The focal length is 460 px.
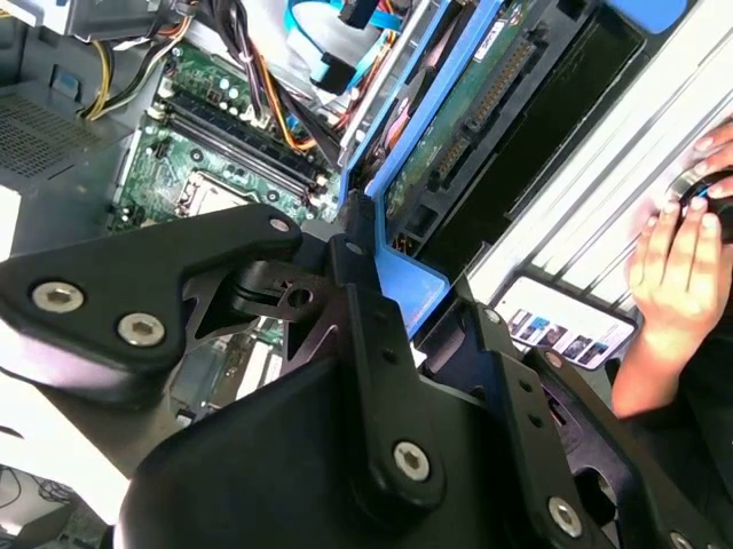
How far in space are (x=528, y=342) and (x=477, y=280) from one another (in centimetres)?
9.9

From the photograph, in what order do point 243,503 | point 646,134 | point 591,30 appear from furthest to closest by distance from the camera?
point 646,134 > point 591,30 > point 243,503

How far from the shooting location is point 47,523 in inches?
75.67

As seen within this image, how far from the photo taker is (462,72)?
0.439 feet

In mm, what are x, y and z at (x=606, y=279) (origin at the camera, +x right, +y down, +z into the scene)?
(255, 9, 477)

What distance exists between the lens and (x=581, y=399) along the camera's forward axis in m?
0.110

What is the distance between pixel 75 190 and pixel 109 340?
1.133ft

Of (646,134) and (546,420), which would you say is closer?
(546,420)

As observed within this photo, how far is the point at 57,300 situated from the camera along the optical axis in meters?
0.066

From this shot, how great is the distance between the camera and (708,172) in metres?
0.394

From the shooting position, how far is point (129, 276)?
7.6cm

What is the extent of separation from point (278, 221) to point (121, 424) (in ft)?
0.196

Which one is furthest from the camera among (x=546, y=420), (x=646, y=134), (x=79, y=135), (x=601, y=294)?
(x=601, y=294)

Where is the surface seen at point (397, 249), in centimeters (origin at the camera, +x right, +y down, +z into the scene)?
(1.0, -0.7, 14.3)

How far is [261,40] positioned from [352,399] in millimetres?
372

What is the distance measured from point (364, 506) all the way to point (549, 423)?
0.045 m

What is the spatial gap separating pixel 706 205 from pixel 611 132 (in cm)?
10.3

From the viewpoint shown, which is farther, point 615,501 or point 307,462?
point 615,501

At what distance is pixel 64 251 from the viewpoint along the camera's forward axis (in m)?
0.074

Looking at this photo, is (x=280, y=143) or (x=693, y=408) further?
(x=693, y=408)

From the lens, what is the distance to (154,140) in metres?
0.397

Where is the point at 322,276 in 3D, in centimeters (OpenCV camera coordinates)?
(-1.0, 0.1, 11.1)

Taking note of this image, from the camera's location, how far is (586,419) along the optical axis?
0.106 metres
